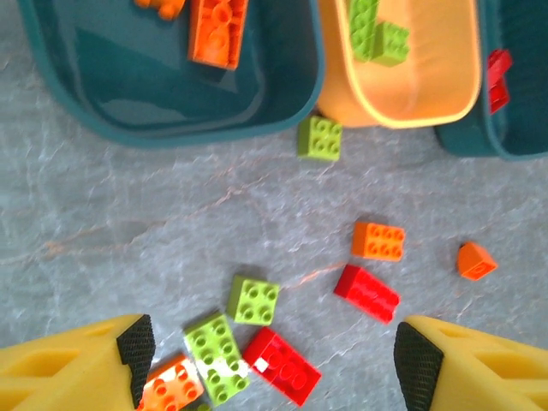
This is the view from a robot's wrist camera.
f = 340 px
[request] Which direction, right or left, takes the gripper farther from the long lime brick at (x=215, y=369)? Answer in JSON.
[reply] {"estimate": "right"}
[request] Is the red brick at (x=282, y=370) outside the sphere of radius 40 centimeters centered on the gripper fingertips? Answer in JSON.
[reply] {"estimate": false}
[request] With this view, which vertical direction should the gripper go to line up with the long lime brick at (x=215, y=369)? Answer in JSON.
[reply] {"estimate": "down"}
[request] Is 14 centimeters of forward travel enough to carry the fingertips beyond the point where they line up with the long lime brick at (x=215, y=369)? Answer in JSON.
[reply] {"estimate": true}
